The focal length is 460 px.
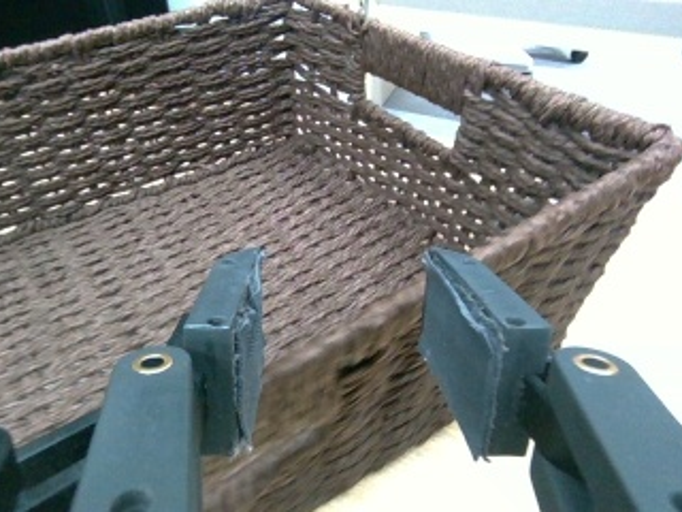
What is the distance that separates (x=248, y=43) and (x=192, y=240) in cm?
15.0

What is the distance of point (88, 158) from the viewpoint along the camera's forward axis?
304 millimetres

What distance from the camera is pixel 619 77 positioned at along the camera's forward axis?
1.804 meters

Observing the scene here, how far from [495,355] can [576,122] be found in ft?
0.644

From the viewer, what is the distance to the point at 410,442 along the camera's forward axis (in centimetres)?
20.7

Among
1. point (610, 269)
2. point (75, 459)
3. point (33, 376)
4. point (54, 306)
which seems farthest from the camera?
point (610, 269)

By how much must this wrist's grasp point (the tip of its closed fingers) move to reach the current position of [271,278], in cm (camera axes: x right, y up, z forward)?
(-4.2, -0.7, 16.8)

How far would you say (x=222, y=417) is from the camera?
0.074 meters

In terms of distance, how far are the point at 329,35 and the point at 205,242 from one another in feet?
0.562

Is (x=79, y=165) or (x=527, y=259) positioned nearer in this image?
(x=527, y=259)

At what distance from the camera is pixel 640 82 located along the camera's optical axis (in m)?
1.776

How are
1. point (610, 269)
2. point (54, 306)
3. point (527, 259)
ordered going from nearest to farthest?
point (527, 259) < point (54, 306) < point (610, 269)

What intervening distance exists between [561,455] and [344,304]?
20.5 centimetres

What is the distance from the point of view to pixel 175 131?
329mm

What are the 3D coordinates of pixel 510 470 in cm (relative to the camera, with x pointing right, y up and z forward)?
(7.3, -9.3, 20.7)

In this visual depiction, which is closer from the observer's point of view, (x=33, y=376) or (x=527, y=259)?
(x=527, y=259)

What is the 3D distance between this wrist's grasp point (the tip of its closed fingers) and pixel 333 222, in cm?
20.7

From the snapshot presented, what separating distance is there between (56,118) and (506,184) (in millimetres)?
278

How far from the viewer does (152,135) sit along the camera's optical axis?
32.1 cm

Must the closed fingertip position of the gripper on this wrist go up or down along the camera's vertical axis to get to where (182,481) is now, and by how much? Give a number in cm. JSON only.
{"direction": "down", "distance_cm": 1.7}

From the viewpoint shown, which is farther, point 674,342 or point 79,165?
point 79,165

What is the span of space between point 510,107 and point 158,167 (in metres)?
0.239

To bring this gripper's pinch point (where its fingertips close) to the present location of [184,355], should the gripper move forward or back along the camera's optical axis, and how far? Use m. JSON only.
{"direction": "back", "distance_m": 0.044}

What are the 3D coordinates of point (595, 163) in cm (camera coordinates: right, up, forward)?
(11.9, 4.4, 22.8)

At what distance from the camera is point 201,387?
0.225 feet

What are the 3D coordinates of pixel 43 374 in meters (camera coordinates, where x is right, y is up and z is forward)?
(-0.154, -0.061, 0.227)

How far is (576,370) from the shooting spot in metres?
0.068
